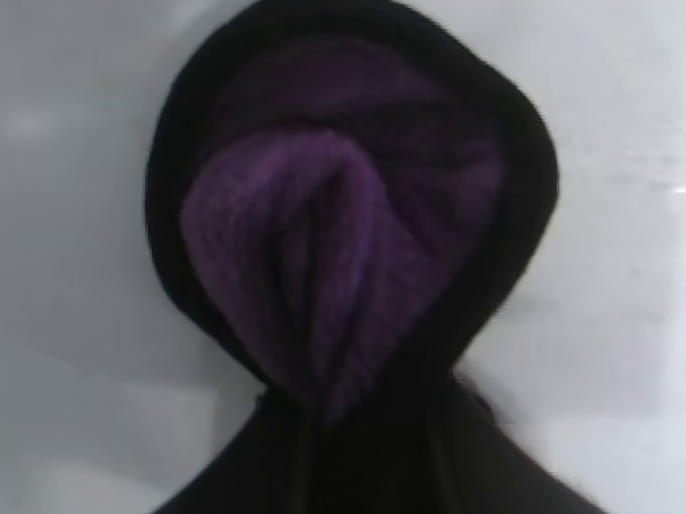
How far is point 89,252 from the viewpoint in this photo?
6.36 inches

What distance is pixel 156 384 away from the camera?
0.546ft

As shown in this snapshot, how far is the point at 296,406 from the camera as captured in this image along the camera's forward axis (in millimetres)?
96

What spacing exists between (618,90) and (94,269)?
0.409ft

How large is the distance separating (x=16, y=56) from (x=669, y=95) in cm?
14.3

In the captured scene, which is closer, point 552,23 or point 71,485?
point 552,23

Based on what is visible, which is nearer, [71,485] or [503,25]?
[503,25]

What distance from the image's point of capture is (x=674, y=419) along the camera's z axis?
154mm

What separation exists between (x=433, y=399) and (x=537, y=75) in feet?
0.26

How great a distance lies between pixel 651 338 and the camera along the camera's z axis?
151mm

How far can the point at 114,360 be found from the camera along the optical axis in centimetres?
16.7

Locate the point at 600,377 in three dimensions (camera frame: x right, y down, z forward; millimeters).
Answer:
(58, 27, 154)

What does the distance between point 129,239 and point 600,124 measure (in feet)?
0.36

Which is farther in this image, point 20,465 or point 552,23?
point 20,465

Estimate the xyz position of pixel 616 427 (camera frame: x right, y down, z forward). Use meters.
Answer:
(0.062, 0.038, 0.155)

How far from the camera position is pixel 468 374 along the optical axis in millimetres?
157

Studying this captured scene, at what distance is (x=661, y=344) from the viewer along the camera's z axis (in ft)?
0.49

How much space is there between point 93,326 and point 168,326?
0.02m

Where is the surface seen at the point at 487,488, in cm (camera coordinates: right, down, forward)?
(1.6, 2.5, 7.6)

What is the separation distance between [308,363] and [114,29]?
91 mm

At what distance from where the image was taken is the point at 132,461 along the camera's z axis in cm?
17.2
